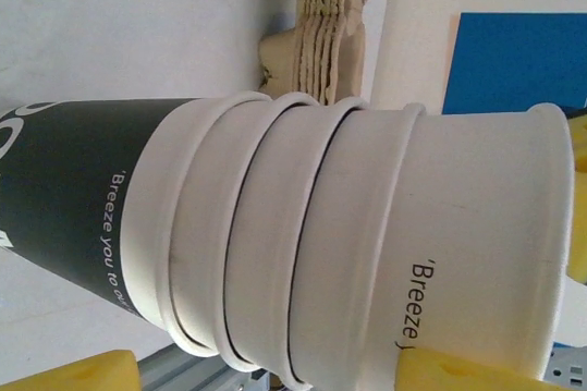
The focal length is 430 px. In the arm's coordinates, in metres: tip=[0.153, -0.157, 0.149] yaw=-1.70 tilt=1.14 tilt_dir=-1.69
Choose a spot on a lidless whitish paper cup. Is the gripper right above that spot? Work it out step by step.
Lidless whitish paper cup: at (44, 173)
Where the gripper would land: left of the image
Gap right in the image ≈ 0.020 m
Gap up in the image ≈ 0.028 m
Image right, in the arm's axes = (cos(yaw), sin(yaw)) = (cos(-1.70), sin(-1.70)) = (-0.129, -0.992)
Image up, in the arm's axes = (-sin(yaw), cos(yaw)) = (0.992, -0.129)
Move = gap right × image right + gap up × image up = 0.020 × (-0.129, -0.992) + 0.028 × (0.992, -0.129) = (0.025, -0.023) m
New position = tip + move = (0.153, -0.157) + (0.025, -0.023) = (0.178, -0.180) m
Distance to move = √(0.025² + (-0.023)²) = 0.034 m
Lined up (within 0.02 m)? 0.034 ≥ 0.02, so no
